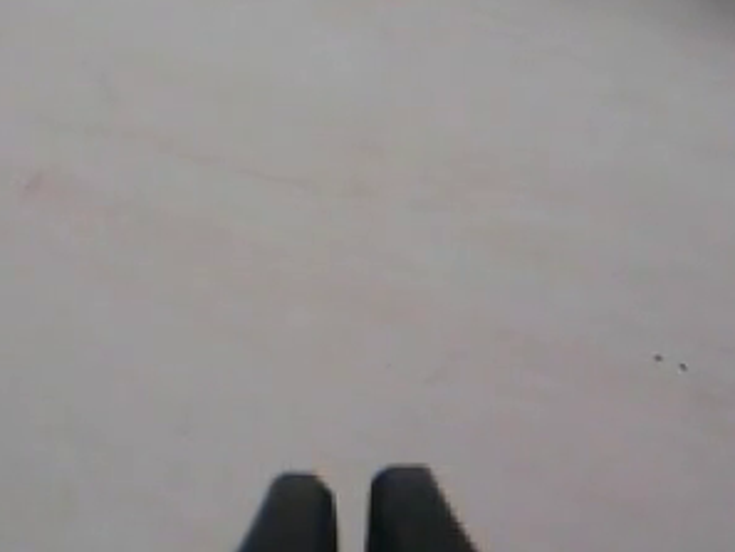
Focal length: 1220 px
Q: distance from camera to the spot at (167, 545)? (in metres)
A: 0.372 metres, roughly.
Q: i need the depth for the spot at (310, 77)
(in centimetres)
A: Approximately 42.0 centimetres.
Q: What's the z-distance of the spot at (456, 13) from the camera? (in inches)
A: Roughly 16.1 inches from the viewpoint.
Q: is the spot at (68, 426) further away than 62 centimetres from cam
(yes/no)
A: no
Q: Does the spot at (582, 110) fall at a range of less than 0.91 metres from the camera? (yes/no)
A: yes
